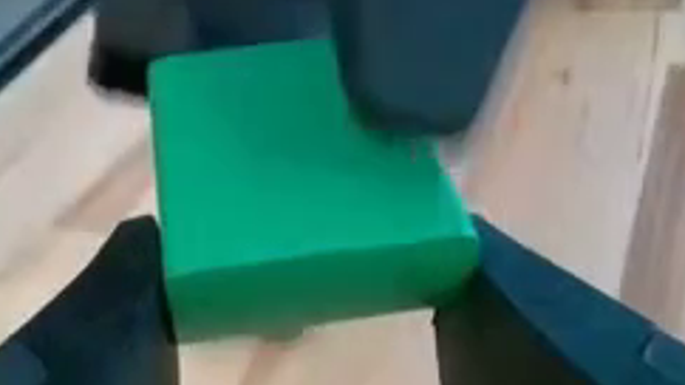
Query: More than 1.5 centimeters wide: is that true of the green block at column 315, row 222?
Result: Yes.
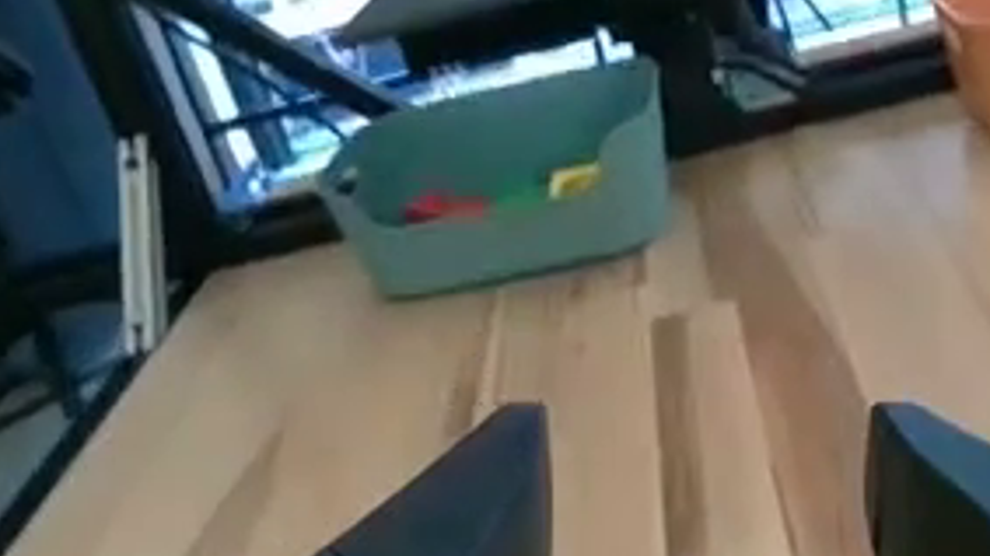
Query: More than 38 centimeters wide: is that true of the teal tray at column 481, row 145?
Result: No.
